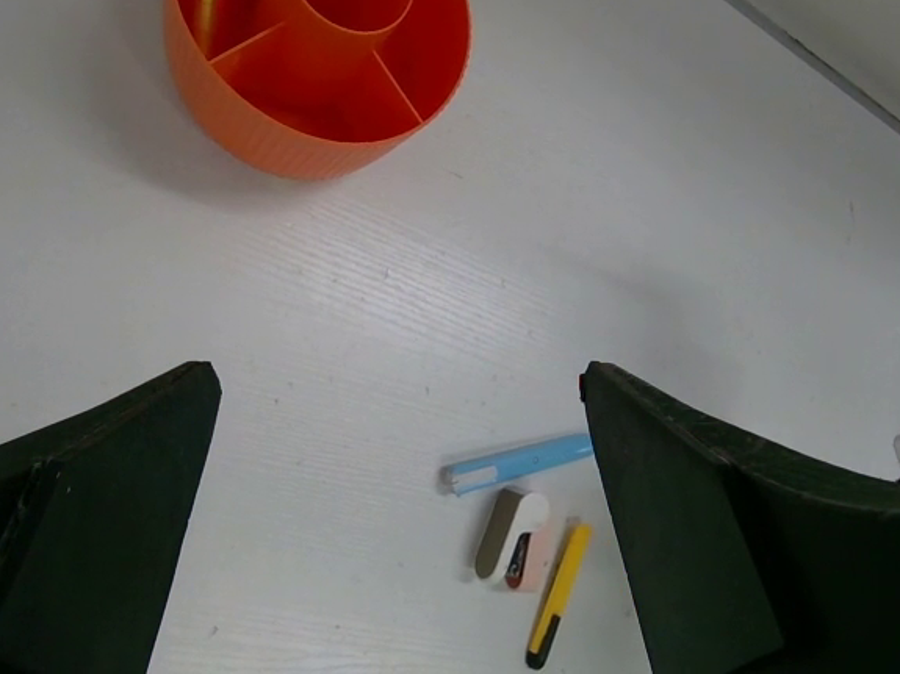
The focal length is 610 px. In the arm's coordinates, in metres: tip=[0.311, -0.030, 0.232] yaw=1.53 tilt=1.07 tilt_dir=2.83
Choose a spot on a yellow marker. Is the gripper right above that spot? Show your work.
Yellow marker: at (573, 552)
Where the gripper would land: (244, 379)
Error right in the picture: about 0.228 m
Error up in the picture: about -0.124 m
Picture right, in the arm's axes = (cos(yaw), sin(yaw)) = (cos(1.53), sin(1.53)) = (0.041, 0.999)
Picture up, in the arm's axes = (-sin(yaw), cos(yaw)) = (-0.999, 0.041)
Move = error right * picture right + error up * picture up = 0.228 * (0.041, 0.999) + (-0.124) * (-0.999, 0.041) = (0.133, 0.223) m
New position = tip + move = (0.311, -0.030) + (0.133, 0.223) = (0.444, 0.193) m
Distance to move = sqrt(0.133^2 + 0.223^2) = 0.260 m
Lined up (within 0.02 m)? 0.260 >= 0.02, so no
